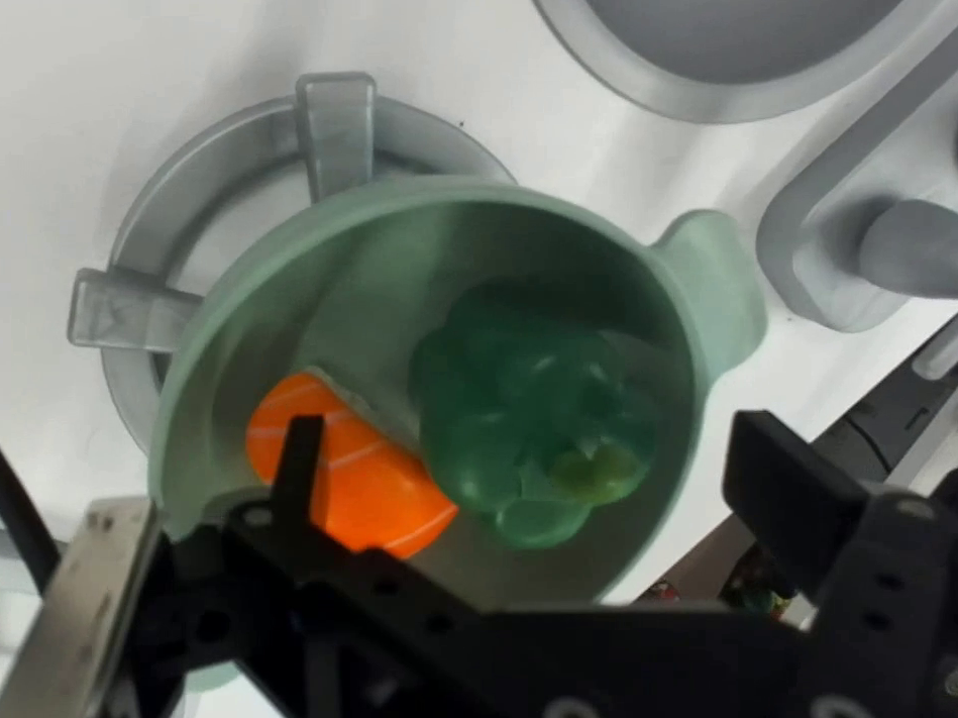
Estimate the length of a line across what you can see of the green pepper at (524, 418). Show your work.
True size ≈ 4.7 cm
Endpoints: (452, 500), (603, 330)
Apparent size = √((603 - 452)² + (500 - 330)²) = 227 px
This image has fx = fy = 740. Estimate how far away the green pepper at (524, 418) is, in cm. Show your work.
Depth = focal length × true size / apparent size = 740 × 4.7 / 227 = 15.3 cm
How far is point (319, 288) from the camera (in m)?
0.169
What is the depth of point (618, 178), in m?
0.217
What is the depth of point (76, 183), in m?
0.184
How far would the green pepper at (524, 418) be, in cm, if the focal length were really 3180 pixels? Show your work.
Depth = focal length × true size / apparent size = 3180 × 4.7 / 227 = 65.8 cm
